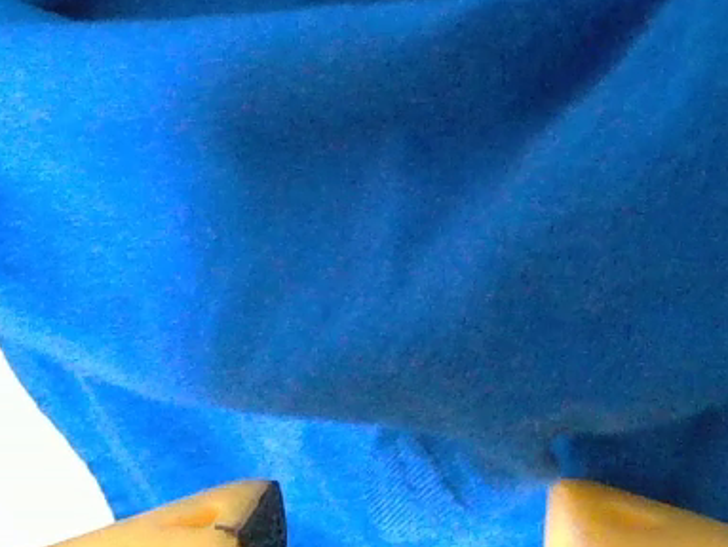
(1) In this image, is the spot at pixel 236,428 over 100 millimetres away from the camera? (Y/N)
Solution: Y.
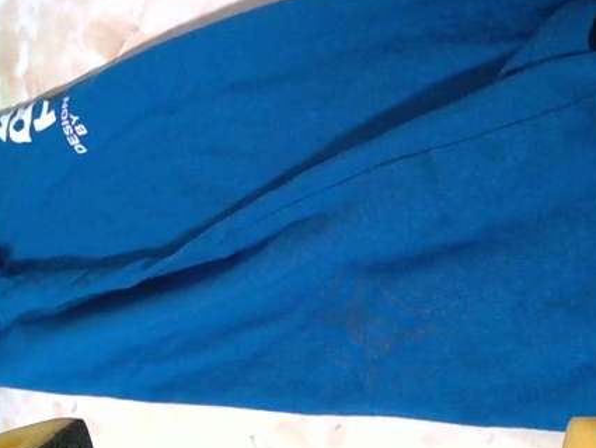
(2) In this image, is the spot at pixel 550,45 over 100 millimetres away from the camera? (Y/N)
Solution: Y.
